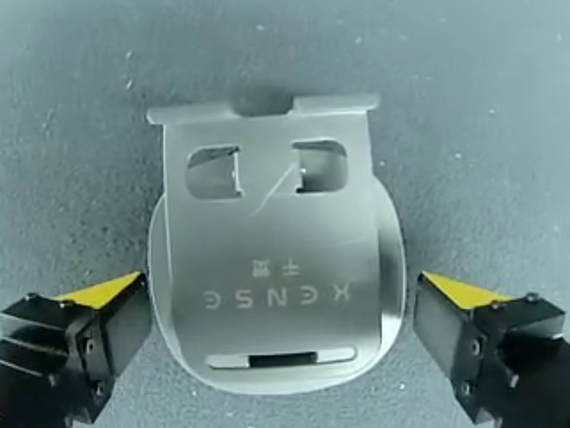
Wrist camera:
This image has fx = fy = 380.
estimated 3D distance, point (565, 228) to point (213, 95) = 15.1 centimeters
Euclidean point (379, 338)–point (366, 260) = 2.5 centimeters
viewer distance to point (379, 338) = 10.5 centimeters
measured distance point (384, 405) to point (114, 190) = 12.7 centimeters
point (213, 95) z-depth = 12.1 centimeters
depth of point (50, 174) = 12.1 centimeters
closer: point (366, 260) or point (384, 405) = point (366, 260)
